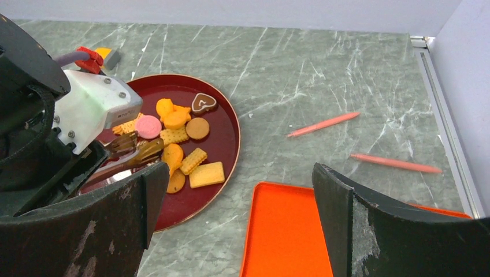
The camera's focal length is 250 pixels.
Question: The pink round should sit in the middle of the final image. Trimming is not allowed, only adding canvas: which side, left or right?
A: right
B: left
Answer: B

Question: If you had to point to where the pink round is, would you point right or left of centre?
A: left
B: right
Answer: A

